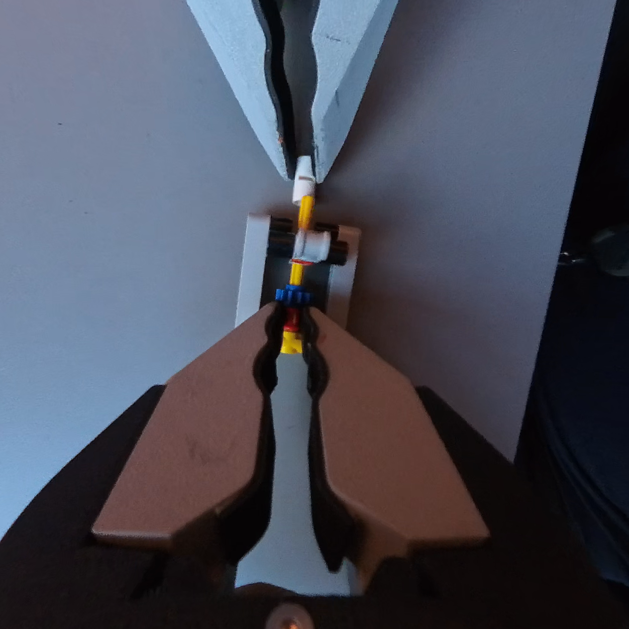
(1) Tell me the distance between the camera and the spot at x=245, y=609.
A. 1.9 inches
B. 0.9 inches
Solution: A. 1.9 inches
(2) Camera-to-spot at x=527, y=34 range?
A. 27.9 inches
B. 11.0 inches
C. 17.5 inches
D. 6.9 inches
Solution: D. 6.9 inches
(3) How far off is the spot at x=581, y=364 from whoever took this picture?
A. 9.5 inches
B. 15.2 inches
C. 5.9 inches
Solution: A. 9.5 inches
(4) Report the depth value at the spot at x=218, y=90.
A. 6.1 inches
B. 3.6 inches
Solution: A. 6.1 inches
(5) What's the depth of the spot at x=164, y=153 in this frame?
A. 9.1 inches
B. 5.9 inches
C. 14.0 inches
D. 21.4 inches
Solution: B. 5.9 inches
(6) Please compute the straight-line distance between the spot at x=527, y=34 and the spot at x=218, y=90.
A. 2.3 inches
B. 3.3 inches
C. 4.9 inches
D. 7.1 inches
Solution: C. 4.9 inches
